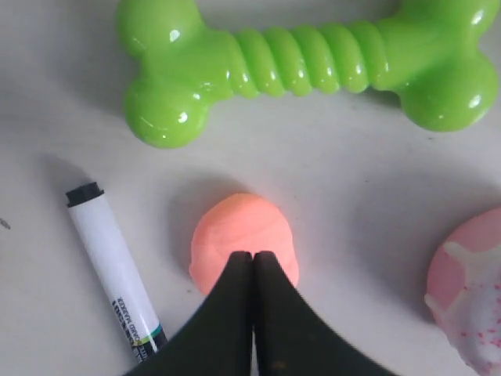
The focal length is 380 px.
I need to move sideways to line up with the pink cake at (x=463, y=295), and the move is 7 centimetres right.
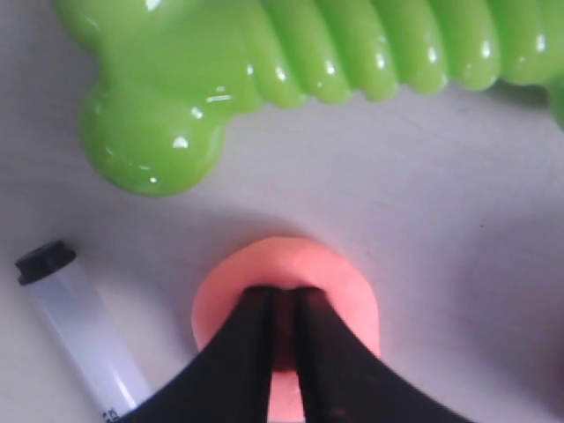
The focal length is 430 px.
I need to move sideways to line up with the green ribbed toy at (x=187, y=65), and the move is 2 centimetres left.
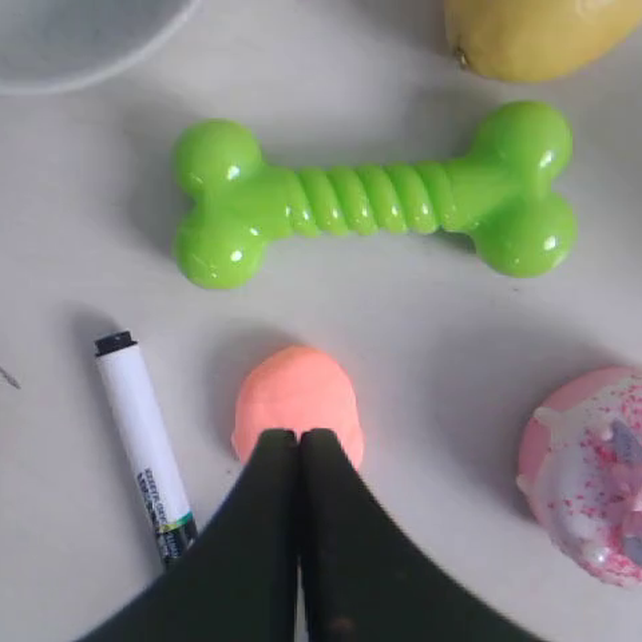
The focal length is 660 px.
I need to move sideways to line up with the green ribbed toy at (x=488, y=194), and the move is 6 centimetres right.
